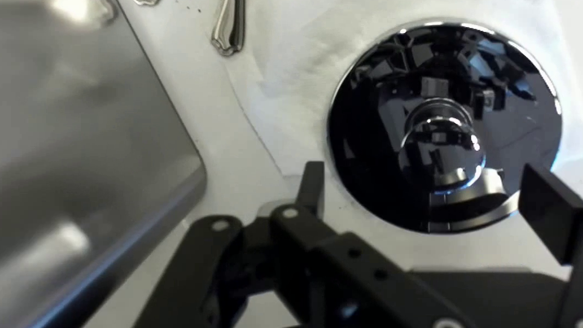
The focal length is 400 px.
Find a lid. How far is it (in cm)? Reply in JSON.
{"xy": [376, 158], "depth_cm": 24.2}
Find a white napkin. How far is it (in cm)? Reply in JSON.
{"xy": [299, 43], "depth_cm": 23.4}
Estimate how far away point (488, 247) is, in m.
0.266
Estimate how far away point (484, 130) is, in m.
0.225
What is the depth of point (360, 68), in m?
0.227
